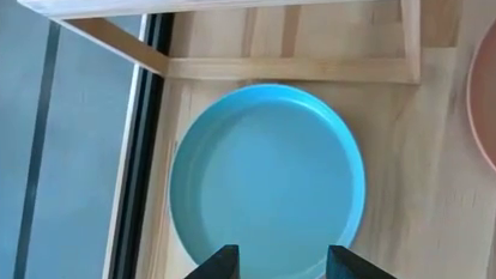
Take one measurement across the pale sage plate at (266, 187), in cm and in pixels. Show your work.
Physical size ≈ 18.6 cm
Opposite edges: (184, 136), (353, 240)
Size in the image = sqrt((353 - 184)^2 + (240 - 136)^2) = 198 px
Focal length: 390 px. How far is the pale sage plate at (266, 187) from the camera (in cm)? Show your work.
Depth = focal length * physical size / size in the image = 390 * 18.6 / 198 = 36.6 cm
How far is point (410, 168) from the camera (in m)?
0.31
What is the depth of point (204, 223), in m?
0.38
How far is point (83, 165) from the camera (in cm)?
162.9
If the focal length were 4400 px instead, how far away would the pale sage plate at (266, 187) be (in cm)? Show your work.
Depth = focal length * physical size / size in the image = 4400 * 18.6 / 198 = 413.3 cm
